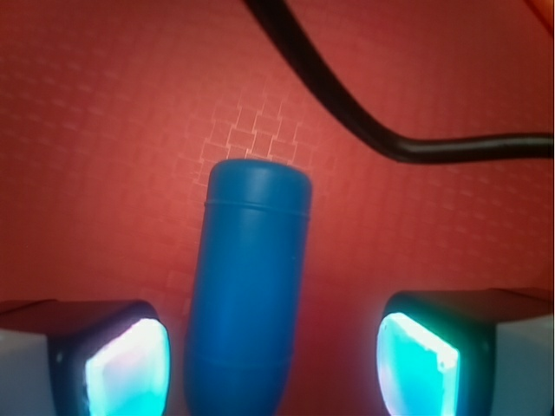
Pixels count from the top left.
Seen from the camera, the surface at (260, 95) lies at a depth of 116 millimeters.
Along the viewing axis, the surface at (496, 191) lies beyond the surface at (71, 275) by 20 millimeters.
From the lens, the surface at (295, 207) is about 85 millimeters away.
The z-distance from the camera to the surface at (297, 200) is 86 millimeters.
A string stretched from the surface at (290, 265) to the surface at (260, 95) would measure 71 millimeters.
